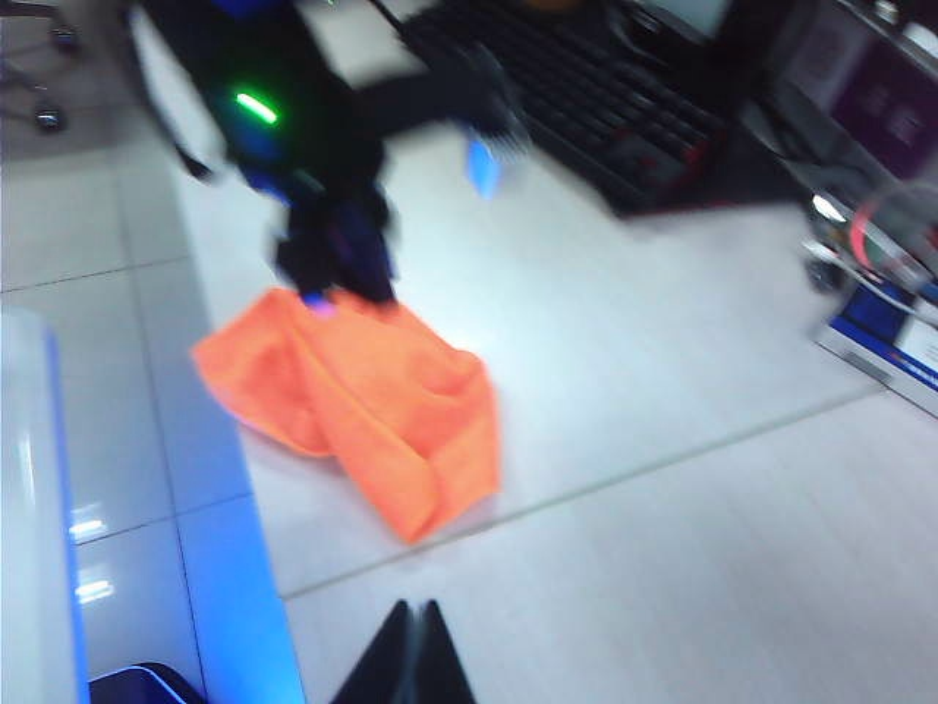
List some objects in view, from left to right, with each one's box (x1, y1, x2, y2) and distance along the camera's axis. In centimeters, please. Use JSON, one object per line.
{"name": "office chair", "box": [0, 0, 79, 132], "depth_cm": 185.0}
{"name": "orange cloth", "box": [193, 289, 498, 543], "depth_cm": 44.1}
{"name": "black keyboard", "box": [402, 0, 725, 213], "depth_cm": 65.6}

